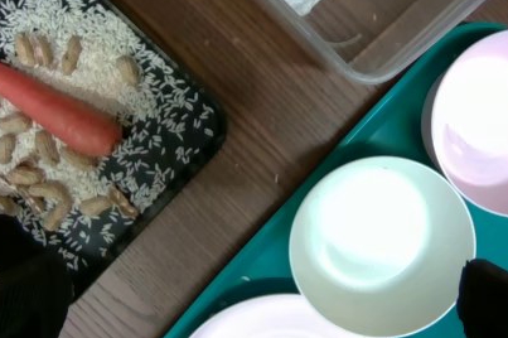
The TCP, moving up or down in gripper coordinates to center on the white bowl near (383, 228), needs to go 122 millimeters down.
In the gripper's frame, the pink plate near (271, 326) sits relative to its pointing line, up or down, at 194 millimeters down.
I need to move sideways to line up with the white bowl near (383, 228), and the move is 85 millimeters to the right.
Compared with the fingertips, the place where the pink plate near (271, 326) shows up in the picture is lower.
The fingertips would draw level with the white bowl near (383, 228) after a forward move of 163 millimeters.
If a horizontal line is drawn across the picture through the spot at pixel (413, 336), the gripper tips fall above it.
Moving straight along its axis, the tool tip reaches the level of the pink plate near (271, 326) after 139 millimeters.
